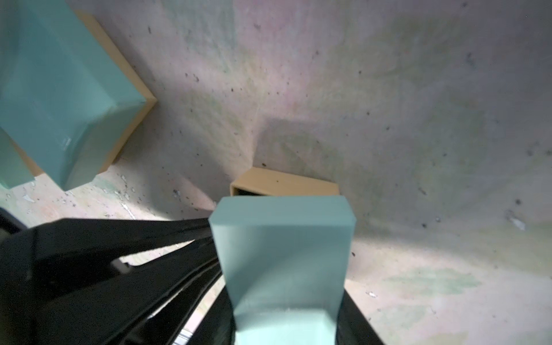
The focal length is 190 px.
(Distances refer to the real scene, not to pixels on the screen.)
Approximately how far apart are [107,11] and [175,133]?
61 mm

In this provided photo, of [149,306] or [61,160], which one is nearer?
[149,306]

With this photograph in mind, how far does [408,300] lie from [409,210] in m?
0.06

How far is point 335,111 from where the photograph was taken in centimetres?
8.6

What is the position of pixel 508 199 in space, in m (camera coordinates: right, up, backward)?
(0.097, -0.008, -0.081)

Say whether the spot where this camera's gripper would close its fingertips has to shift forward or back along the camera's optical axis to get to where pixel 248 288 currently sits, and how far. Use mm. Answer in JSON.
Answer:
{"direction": "back", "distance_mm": 21}

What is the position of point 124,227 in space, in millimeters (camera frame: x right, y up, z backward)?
(-69, -20, -87)

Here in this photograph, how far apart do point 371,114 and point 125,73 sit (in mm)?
117

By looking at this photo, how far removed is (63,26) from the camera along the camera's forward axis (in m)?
0.08

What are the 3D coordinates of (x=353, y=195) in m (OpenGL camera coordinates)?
(0.038, -0.008, -0.100)

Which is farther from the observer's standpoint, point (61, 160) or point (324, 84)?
point (61, 160)

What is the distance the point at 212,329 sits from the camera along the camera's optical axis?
6.6cm

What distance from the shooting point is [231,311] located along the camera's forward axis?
0.08 meters

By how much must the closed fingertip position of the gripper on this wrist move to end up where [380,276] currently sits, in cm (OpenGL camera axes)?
(6.1, -0.4, -2.1)

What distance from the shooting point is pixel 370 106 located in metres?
0.08

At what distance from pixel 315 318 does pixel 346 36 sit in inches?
4.14

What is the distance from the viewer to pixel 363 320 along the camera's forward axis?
0.226ft

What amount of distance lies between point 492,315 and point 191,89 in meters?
0.20

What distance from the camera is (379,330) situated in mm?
136

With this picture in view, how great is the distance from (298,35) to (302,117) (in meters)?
0.03

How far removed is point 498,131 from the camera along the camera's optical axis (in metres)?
0.07

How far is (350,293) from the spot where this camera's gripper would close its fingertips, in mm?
61

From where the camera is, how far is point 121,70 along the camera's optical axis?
0.303ft

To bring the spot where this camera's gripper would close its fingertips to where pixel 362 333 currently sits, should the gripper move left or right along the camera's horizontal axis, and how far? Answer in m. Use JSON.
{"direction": "right", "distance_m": 0.027}

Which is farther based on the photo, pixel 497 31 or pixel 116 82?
pixel 116 82
